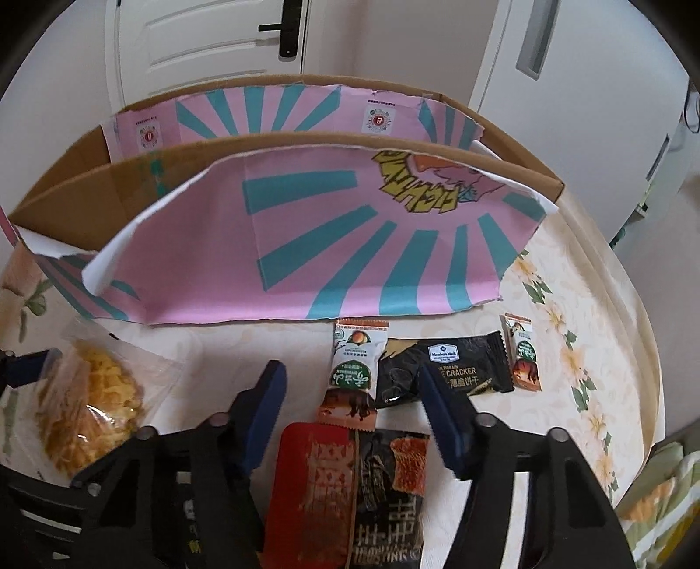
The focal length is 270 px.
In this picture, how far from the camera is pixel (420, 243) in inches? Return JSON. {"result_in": 4.6}
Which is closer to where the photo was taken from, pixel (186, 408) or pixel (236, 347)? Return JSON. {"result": "pixel (186, 408)"}
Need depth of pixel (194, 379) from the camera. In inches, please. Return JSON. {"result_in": 4.7}
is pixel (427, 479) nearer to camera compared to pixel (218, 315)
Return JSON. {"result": true}
